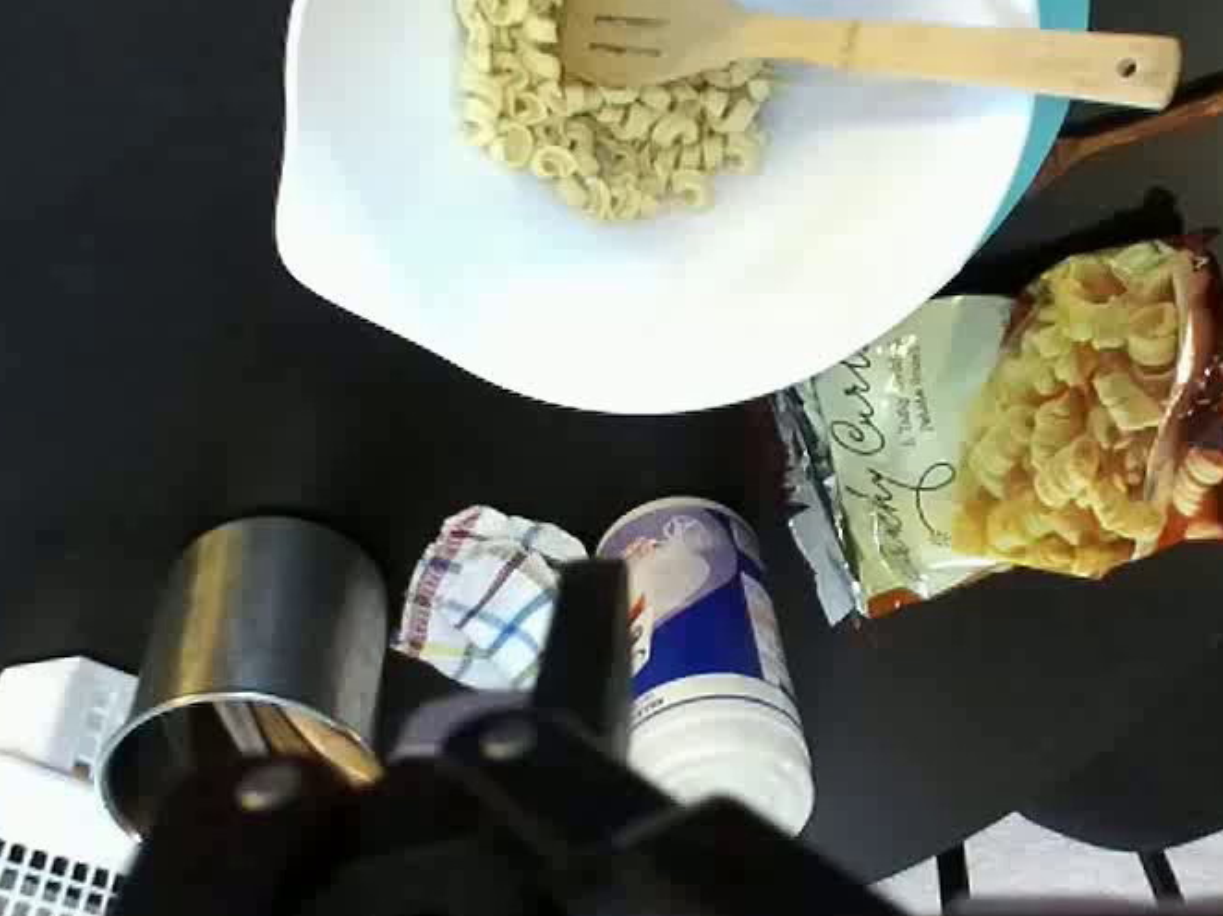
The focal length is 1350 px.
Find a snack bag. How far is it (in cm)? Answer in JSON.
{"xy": [1028, 436], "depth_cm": 78.1}
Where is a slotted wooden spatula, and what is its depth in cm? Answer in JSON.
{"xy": [658, 26], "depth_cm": 61.9}
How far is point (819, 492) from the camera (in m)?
0.808
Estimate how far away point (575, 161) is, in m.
0.660
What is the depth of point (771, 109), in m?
0.678
